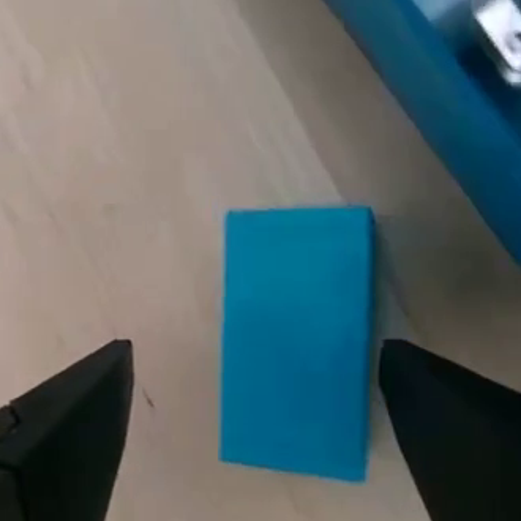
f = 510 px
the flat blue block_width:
34 millimeters
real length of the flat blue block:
59 millimeters
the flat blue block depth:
114 millimeters
